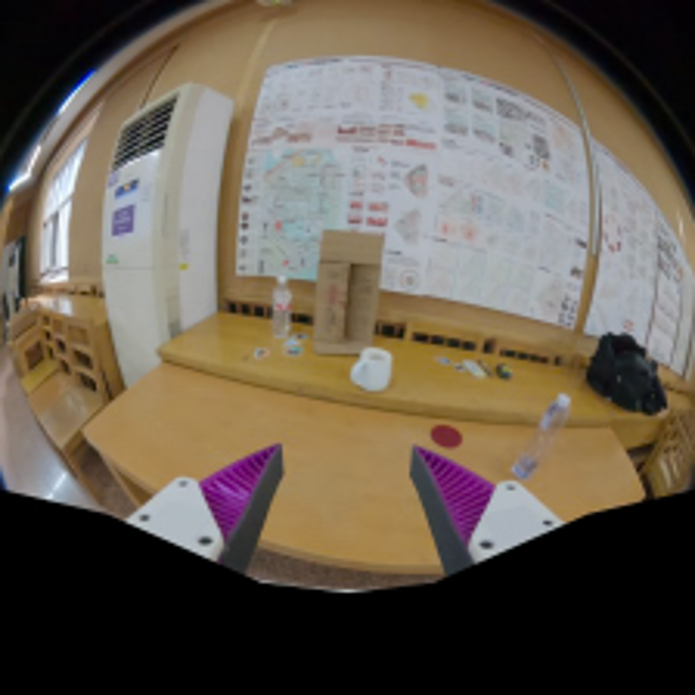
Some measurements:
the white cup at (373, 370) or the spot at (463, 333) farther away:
the spot at (463, 333)
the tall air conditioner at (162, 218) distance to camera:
69.7 cm
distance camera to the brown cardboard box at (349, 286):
96.8 cm
